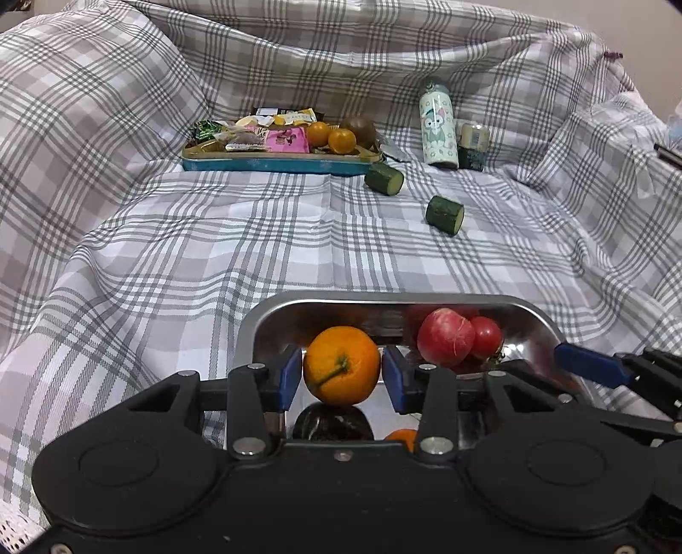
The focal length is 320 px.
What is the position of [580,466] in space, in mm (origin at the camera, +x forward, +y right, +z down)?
(43, 48, 39)

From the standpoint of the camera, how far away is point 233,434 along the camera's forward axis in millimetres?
64

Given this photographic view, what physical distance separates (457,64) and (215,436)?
2.124 ft

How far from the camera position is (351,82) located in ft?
1.705

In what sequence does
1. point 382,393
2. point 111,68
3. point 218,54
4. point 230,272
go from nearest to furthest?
point 382,393 → point 230,272 → point 111,68 → point 218,54

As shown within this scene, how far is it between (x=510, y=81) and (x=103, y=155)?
0.695m

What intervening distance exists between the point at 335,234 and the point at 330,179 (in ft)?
0.429

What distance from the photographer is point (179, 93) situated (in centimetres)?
43.0

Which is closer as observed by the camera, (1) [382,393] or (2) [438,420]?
(2) [438,420]

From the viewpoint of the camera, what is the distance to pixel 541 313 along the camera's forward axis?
9.49 inches

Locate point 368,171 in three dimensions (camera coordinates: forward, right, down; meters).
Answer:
(0.396, 0.031, -0.138)

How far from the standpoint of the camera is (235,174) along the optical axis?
1.279 feet

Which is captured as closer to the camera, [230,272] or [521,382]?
[521,382]

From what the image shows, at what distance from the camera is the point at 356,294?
0.229m

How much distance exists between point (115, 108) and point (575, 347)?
546mm

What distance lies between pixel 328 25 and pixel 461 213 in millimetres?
435

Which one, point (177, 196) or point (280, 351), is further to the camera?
point (177, 196)

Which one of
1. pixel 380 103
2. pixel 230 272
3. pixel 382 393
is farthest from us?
pixel 380 103

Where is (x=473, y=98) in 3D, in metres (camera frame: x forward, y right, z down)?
(0.528, 0.259, -0.362)

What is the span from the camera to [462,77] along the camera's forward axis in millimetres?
503

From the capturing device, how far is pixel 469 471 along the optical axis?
1.96 inches

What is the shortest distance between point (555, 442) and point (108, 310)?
23.2 cm

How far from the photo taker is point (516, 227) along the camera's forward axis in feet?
1.278
